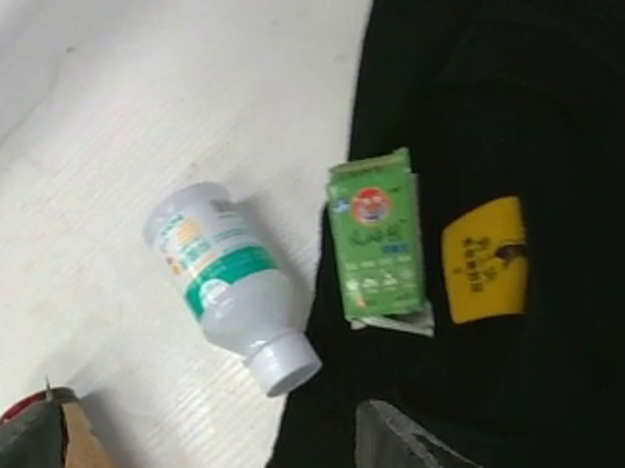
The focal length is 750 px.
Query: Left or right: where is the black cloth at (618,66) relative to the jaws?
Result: right
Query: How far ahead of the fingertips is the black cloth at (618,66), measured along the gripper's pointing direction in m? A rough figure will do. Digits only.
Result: 0.17
